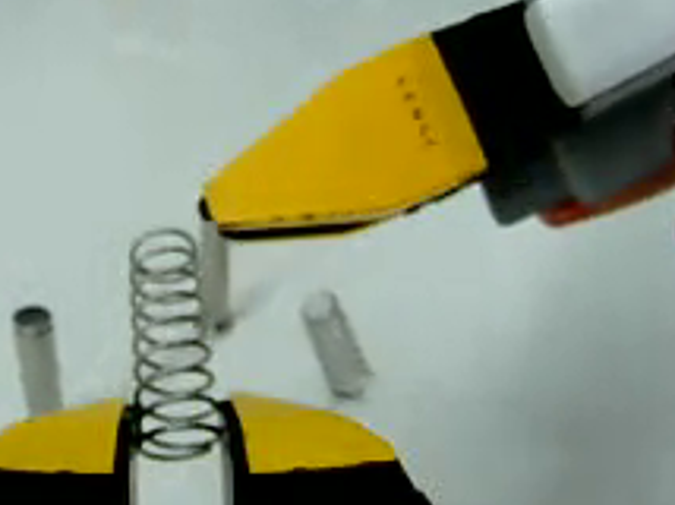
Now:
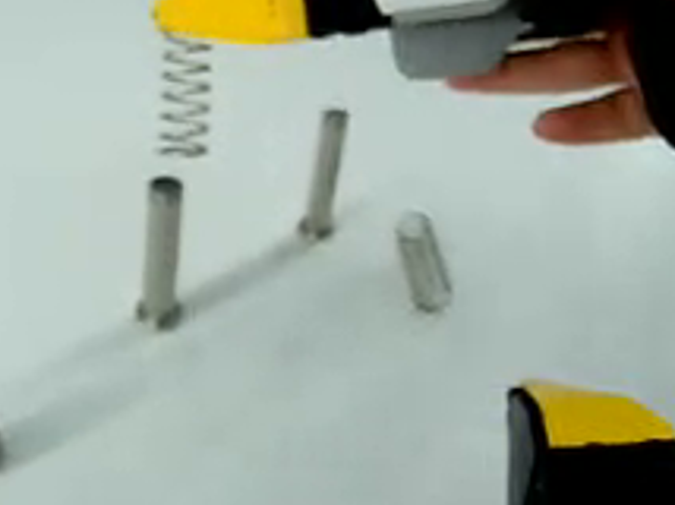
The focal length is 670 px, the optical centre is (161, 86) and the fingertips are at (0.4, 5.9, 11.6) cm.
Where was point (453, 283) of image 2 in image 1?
[370, 363]
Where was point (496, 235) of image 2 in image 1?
[405, 303]
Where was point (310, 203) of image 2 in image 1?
[204, 297]
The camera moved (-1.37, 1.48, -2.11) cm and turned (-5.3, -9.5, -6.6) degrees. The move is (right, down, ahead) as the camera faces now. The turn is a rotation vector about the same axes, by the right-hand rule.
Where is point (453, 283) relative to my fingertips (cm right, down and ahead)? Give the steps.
Same point in image 1: (370, 363)
Lens distortion: too large to triangulate
Estimated depth ≈ 25.4 cm
Right of the camera ≈ 12.3 cm
Down from the camera ≈ 8.3 cm
Offset = (right, down, depth) - fingertips = (12.3, 8.3, 25.4) - (0.4, 5.9, 11.6) = (11.9, 2.4, 13.8) cm
Between the fingers? no
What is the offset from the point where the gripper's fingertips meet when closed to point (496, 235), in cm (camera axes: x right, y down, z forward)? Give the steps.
Same point in image 1: (405, 303)
Lens distortion: too large to triangulate
Estimated depth ≈ 28.5 cm
Right of the camera ≈ 16.0 cm
Down from the camera ≈ 7.1 cm
Offset = (right, down, depth) - fingertips = (16.0, 7.1, 28.5) - (0.4, 5.9, 11.6) = (15.6, 1.2, 16.9) cm
Between the fingers? no
